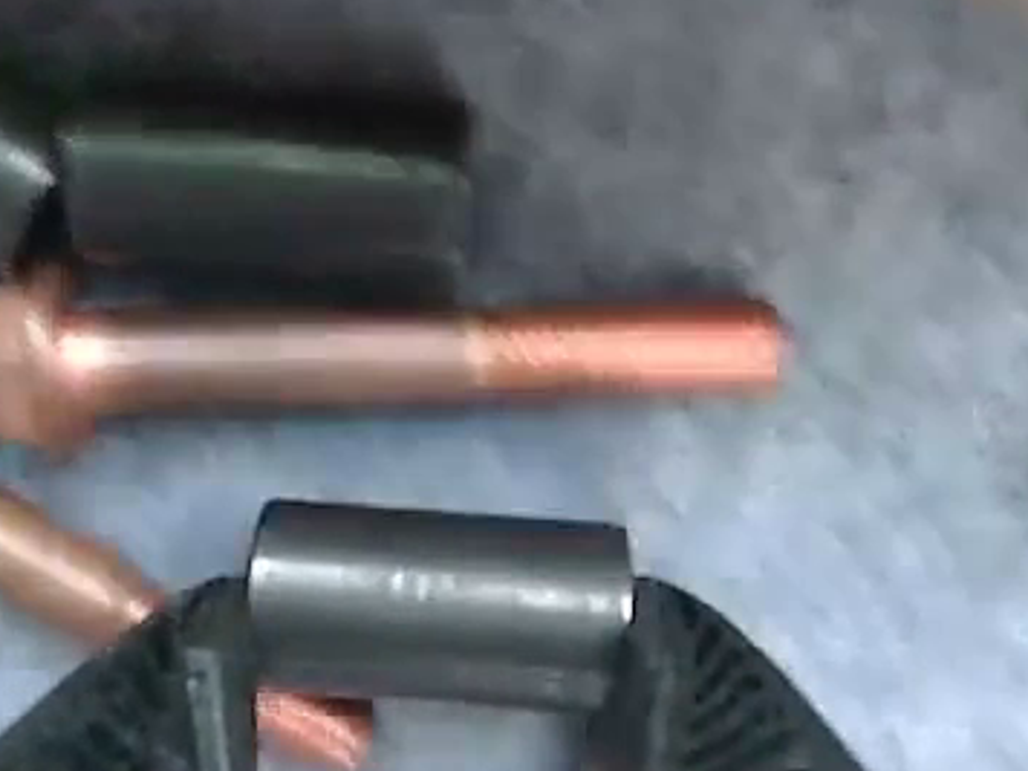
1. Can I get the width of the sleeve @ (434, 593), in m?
0.016 m
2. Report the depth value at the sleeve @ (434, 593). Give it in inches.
4.5 in
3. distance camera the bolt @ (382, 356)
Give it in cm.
12.0 cm
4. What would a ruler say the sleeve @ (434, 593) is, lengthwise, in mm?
33 mm
